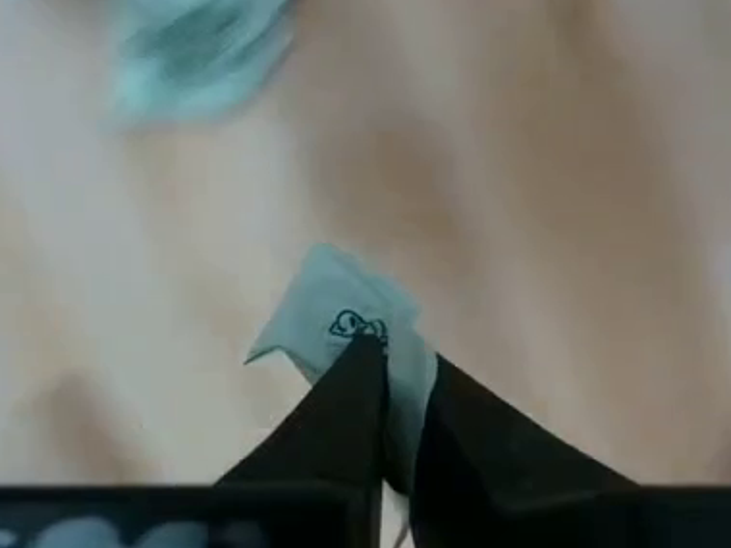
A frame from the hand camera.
| estimated 3D distance, the spot at (691, 319) to the spot at (367, 433) | 11.4 centimetres |
| estimated depth of the spot at (691, 319) | 15.4 centimetres |
| depth reading for the spot at (693, 323) | 15.4 centimetres |
